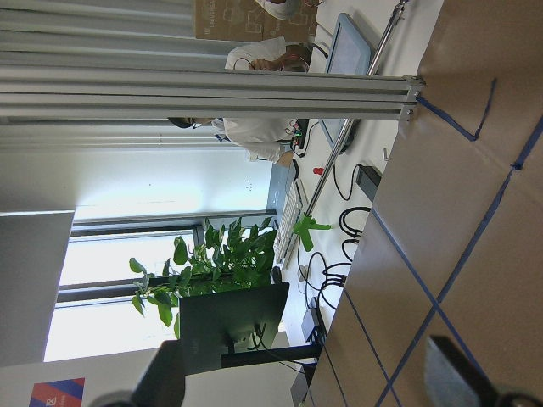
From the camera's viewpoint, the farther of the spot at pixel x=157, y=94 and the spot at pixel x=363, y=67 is the spot at pixel x=363, y=67.
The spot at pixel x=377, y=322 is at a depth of 31 inches.
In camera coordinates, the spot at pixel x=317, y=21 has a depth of 47 inches.
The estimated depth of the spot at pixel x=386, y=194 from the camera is 29 inches.
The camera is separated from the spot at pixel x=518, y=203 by 18 inches.
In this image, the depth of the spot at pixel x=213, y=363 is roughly 52 inches.
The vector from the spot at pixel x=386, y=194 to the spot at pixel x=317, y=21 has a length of 28 inches.
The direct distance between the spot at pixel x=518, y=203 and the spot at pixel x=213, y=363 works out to 44 inches.
